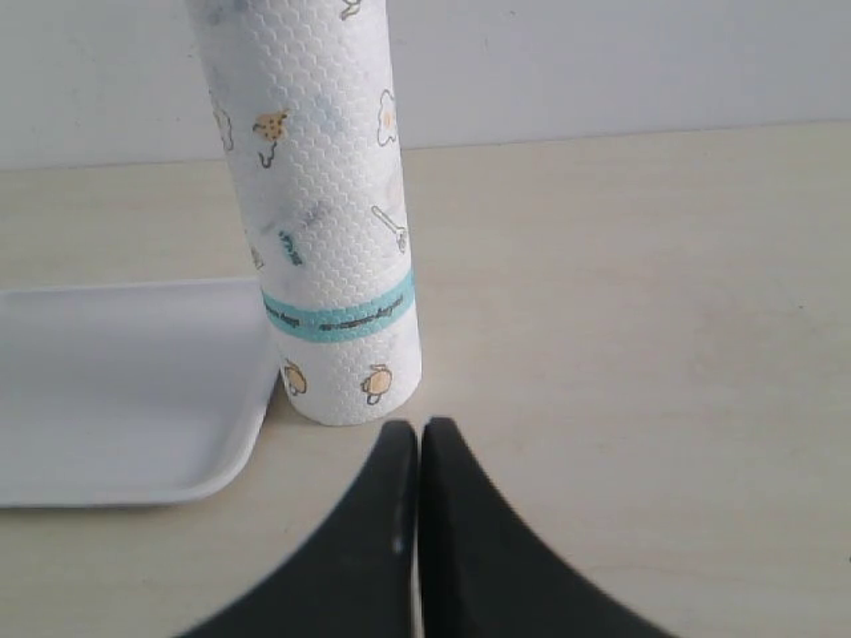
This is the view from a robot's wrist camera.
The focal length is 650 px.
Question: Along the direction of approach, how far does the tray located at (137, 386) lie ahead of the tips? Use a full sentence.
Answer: Counting only the direction the gripper points, the tray located at (137, 386) is ahead of the jaw tips by 26.1 centimetres.

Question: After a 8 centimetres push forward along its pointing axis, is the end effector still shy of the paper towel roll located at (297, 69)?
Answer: yes

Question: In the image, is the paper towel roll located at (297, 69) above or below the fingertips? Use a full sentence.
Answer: In the image, the paper towel roll located at (297, 69) is above the fingertips.

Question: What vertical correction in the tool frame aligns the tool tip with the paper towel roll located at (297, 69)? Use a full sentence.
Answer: In the gripper's frame, the vertical correction needed to align with the paper towel roll located at (297, 69) is 6.4 centimetres up.

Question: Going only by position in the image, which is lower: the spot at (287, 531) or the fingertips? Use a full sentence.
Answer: The spot at (287, 531) is lower in the image.

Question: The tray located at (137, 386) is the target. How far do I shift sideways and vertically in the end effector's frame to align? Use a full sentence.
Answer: The sideways and vertical offset from the gripper's axis to the tray located at (137, 386) is 17.3 centimetres to the left and 12.4 centimetres down.

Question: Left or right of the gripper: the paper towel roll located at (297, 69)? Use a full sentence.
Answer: To line up with the paper towel roll located at (297, 69), the gripper must shift left.

